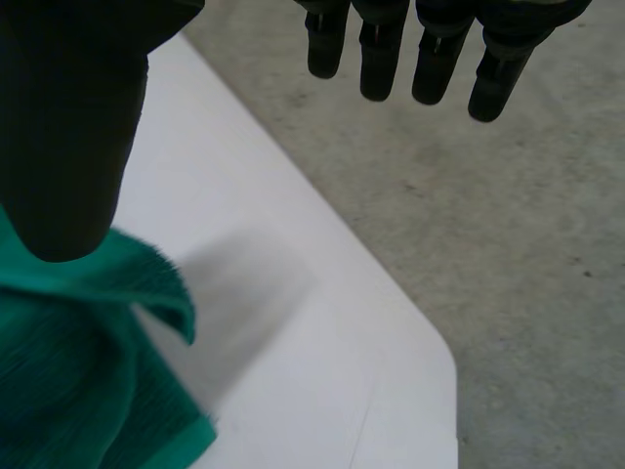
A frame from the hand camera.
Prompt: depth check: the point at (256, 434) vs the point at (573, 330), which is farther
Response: the point at (573, 330)

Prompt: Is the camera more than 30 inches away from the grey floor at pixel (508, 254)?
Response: no

